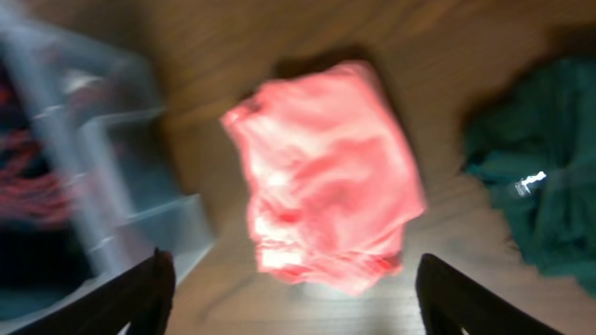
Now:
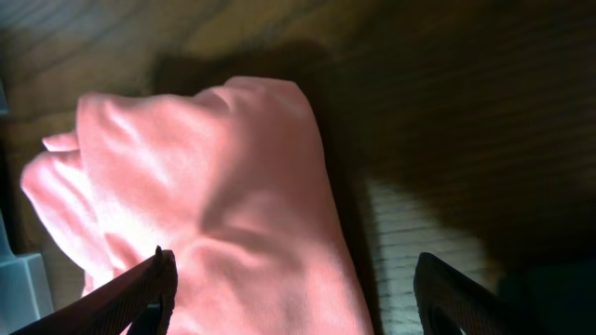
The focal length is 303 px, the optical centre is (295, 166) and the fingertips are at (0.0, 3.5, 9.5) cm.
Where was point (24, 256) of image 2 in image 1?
[190, 195]
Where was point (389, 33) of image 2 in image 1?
[402, 32]
